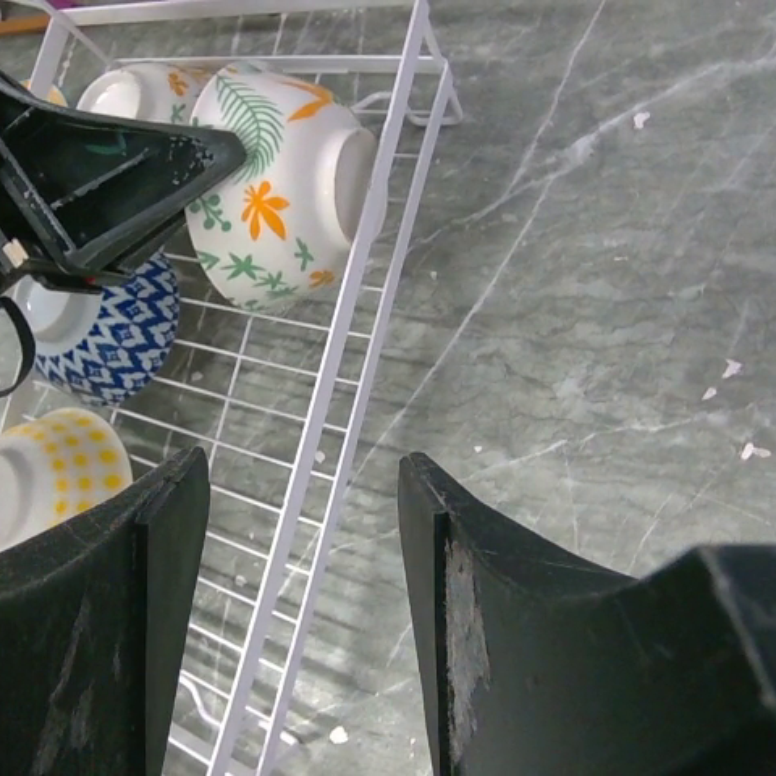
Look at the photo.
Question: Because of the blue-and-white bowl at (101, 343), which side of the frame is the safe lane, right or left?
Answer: right

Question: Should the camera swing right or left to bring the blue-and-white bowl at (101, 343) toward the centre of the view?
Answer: left

